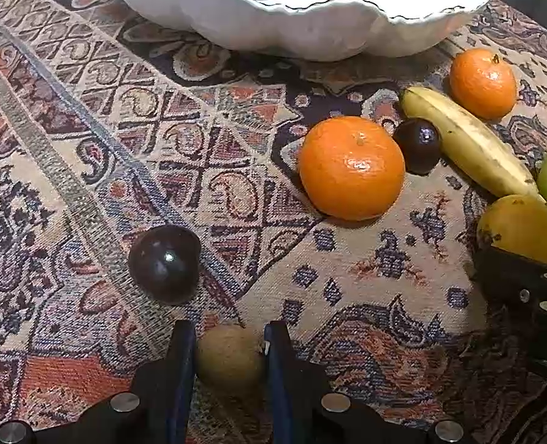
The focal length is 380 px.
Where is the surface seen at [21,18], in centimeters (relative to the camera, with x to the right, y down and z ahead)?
(-21.1, -18.2, 23.9)

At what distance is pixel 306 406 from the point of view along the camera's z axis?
0.254 ft

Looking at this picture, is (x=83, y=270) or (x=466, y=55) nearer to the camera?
(x=83, y=270)

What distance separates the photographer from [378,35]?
6.67 inches

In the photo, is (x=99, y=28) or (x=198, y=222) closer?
(x=198, y=222)

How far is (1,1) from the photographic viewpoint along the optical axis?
0.843ft

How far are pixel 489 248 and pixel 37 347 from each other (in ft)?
0.63

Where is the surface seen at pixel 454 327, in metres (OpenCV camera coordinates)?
(0.078, 0.044, 0.144)

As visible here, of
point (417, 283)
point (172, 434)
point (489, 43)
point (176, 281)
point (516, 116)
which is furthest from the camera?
point (489, 43)

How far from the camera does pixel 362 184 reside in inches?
5.70

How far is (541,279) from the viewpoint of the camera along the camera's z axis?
110mm

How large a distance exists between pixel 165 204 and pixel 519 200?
161mm

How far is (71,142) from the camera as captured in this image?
0.572ft

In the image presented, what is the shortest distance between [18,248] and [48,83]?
11.9 centimetres

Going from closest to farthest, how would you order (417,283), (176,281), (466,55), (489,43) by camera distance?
(176,281), (417,283), (466,55), (489,43)

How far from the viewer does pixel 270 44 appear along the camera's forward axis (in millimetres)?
183

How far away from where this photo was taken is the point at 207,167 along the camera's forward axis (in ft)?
0.57

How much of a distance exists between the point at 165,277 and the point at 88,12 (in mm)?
243

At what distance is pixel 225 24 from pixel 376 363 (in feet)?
0.54

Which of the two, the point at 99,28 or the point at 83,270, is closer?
the point at 83,270

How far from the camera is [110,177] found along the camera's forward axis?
0.17 meters

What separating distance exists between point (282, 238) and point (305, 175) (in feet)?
0.09

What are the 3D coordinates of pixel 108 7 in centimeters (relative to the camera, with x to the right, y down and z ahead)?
(-12.6, -17.4, 24.5)
